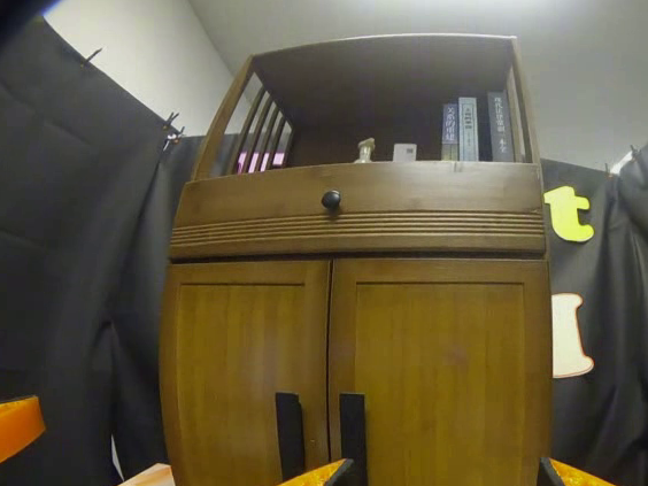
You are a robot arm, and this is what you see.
spatial distance the spot at pixel (530,253) to the books at (468,130) (cm): 38.8
camera distance difference the books at (468,130) vs the cabinet at (356,406) (cm): 29.7
greater camera distance (the spot at pixel (616,135), the spot at pixel (592,357)): spot at pixel (616,135)
